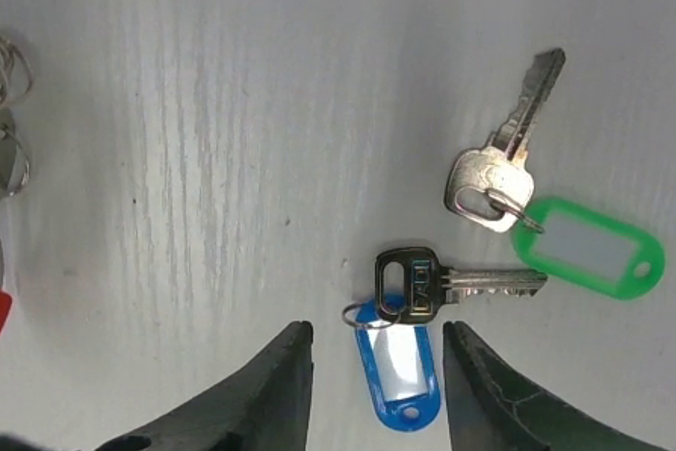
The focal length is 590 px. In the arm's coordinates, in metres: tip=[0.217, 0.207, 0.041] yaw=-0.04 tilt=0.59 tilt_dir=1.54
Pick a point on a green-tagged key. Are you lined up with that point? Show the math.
Green-tagged key: pixel (589, 248)
Going straight down, the gripper lands at: (379, 290)
Offset right in the picture ≈ 0.063 m
Offset up in the picture ≈ 0.013 m
Picture right, in the arm's axes = (cos(yaw), sin(yaw)) = (cos(-0.04), sin(-0.04)) = (0.999, -0.040)
Picture up, in the arm's axes = (-sin(yaw), cos(yaw)) = (0.040, 0.999)
Move = offset right * picture right + offset up * picture up = 0.063 * (0.999, -0.040) + 0.013 * (0.040, 0.999) = (0.063, 0.010) m
New position = tip + move = (0.217, 0.207) + (0.063, 0.010) = (0.280, 0.217) m
Length of the move = sqrt(0.063^2 + 0.010^2) = 0.064 m
Lined up (within 0.02 m)? 0.064 >= 0.02, so no
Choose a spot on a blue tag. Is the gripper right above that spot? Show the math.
Blue tag: pixel (401, 357)
Going straight down, the gripper lands at: (379, 290)
Offset right in the picture ≈ 0.007 m
Offset up in the picture ≈ -0.024 m
Picture right, in the arm's axes = (cos(yaw), sin(yaw)) = (cos(-0.04), sin(-0.04)) = (0.999, -0.040)
Picture up, in the arm's axes = (-sin(yaw), cos(yaw)) = (0.040, 0.999)
Move = offset right * picture right + offset up * picture up = 0.007 * (0.999, -0.040) + (-0.024) * (0.040, 0.999) = (0.006, -0.024) m
New position = tip + move = (0.217, 0.207) + (0.006, -0.024) = (0.223, 0.183) m
Length of the move = sqrt(0.006^2 + (-0.024)^2) = 0.025 m
Lined up (within 0.02 m)? 0.025 >= 0.02, so no
